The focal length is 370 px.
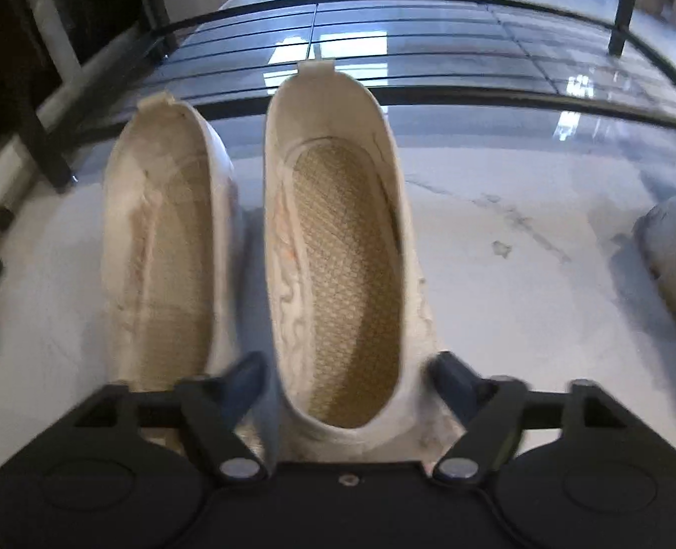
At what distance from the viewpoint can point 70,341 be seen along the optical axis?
0.221 m

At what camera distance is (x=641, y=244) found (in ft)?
0.695

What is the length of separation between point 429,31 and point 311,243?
451mm

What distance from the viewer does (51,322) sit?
23.2cm

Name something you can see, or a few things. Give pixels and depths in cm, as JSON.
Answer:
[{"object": "black metal shoe rack", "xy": [415, 95], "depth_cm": 25.1}]

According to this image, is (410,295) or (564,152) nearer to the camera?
(410,295)

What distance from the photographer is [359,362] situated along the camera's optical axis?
0.459 feet

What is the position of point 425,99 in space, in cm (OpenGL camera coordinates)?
(6.5, 13.1, -25.3)

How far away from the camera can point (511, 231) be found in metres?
0.234

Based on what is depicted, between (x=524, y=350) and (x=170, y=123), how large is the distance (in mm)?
226

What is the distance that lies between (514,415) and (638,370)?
17.8 cm

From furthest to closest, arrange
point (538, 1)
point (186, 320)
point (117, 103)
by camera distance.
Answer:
point (538, 1) → point (117, 103) → point (186, 320)

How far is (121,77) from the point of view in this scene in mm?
392

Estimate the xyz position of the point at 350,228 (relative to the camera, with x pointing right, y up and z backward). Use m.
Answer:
(0.005, 0.020, -0.163)

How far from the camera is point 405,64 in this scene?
1.237 ft

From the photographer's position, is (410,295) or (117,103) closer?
(410,295)

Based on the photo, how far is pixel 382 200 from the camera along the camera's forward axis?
16.7 centimetres

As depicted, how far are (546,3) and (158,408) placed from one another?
3.178ft
